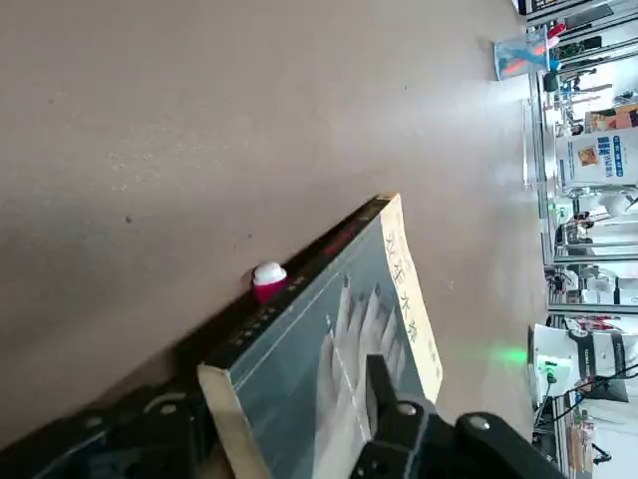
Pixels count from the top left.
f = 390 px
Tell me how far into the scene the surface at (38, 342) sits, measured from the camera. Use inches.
4.1
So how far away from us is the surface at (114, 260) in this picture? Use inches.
4.8
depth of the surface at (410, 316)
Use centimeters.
28.1
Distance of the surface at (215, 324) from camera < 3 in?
Nope.
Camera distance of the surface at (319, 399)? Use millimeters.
158
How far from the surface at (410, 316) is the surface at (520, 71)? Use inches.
31.8
